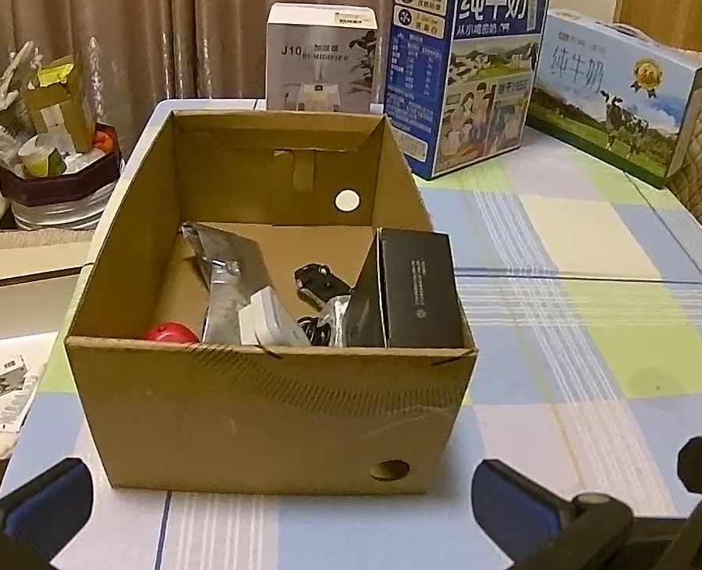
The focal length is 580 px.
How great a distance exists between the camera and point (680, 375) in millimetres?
483

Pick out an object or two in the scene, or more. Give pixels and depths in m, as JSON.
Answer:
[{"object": "flat milk case", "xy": [618, 97], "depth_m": 0.789}, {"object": "black box", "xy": [417, 291], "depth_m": 0.314}, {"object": "checked tablecloth", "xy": [595, 330], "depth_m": 0.527}, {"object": "open cardboard box", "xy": [270, 419], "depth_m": 0.301}, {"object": "white humidifier box", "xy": [320, 59], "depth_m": 0.670}, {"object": "silver foil pouch", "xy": [227, 279], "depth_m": 0.433}]

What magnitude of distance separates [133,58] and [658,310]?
165.1 centimetres

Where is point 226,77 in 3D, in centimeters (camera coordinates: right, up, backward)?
(-36.8, 64.3, -167.1)

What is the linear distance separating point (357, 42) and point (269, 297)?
1.352ft

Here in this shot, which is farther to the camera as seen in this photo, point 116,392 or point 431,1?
point 431,1

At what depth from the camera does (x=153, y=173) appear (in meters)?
0.46

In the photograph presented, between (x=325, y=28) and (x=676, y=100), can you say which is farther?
(x=676, y=100)

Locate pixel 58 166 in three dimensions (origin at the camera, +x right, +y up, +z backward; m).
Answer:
(-0.631, 0.271, -1.130)

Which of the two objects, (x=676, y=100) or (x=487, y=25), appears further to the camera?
(x=676, y=100)

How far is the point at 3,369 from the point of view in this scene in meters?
0.70

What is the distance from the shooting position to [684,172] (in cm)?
95.2

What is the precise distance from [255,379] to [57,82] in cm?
108.8

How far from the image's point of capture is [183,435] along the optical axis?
12.05 inches

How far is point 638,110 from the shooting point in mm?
773

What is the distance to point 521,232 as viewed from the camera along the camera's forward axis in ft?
2.13

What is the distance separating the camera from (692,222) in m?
0.74

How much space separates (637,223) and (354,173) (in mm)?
404
